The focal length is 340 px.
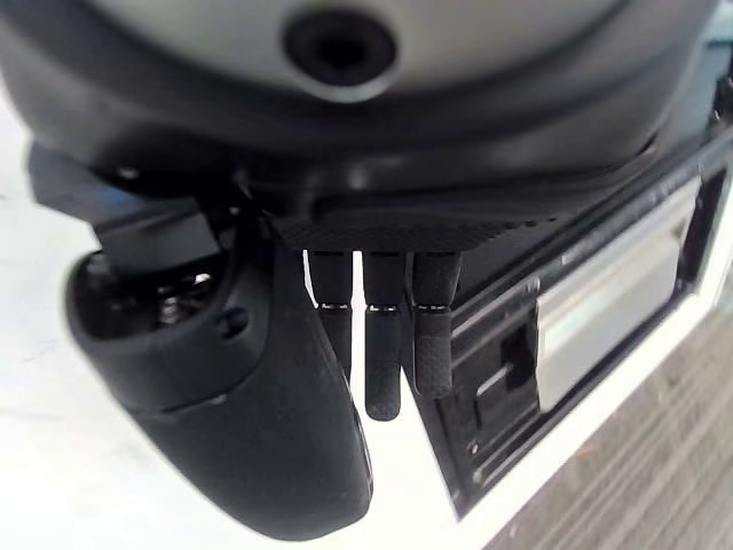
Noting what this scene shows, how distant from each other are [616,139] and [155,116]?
0.211 ft

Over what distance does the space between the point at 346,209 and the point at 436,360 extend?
9.4cm

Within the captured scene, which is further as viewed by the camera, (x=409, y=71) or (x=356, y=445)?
(x=356, y=445)

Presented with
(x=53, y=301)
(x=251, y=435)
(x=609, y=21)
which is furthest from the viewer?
(x=53, y=301)

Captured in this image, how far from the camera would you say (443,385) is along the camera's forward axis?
0.14 meters

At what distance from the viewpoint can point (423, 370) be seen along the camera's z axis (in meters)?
0.14

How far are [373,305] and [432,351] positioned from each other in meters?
0.03

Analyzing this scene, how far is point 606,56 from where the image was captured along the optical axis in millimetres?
41

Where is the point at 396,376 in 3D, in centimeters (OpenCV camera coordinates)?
(1.3, 3.7, 14.2)

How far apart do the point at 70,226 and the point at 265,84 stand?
0.11m

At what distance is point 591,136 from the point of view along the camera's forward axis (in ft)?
0.16

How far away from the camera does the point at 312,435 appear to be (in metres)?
0.07

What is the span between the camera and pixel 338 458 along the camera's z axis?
78 mm

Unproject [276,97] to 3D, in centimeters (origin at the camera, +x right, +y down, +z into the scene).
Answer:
(-1.1, -2.4, 4.4)

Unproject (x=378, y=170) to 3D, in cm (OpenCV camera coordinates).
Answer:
(0.2, -1.8, 5.2)

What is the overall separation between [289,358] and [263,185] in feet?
0.10

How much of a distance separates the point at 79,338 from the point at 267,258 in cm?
2.8

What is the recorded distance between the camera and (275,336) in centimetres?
5.8

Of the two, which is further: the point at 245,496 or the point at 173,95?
the point at 245,496

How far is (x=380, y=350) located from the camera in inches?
5.52

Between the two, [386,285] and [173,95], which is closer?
[173,95]

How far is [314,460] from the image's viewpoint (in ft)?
0.24

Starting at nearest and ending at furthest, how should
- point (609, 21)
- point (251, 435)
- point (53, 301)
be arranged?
1. point (609, 21)
2. point (251, 435)
3. point (53, 301)
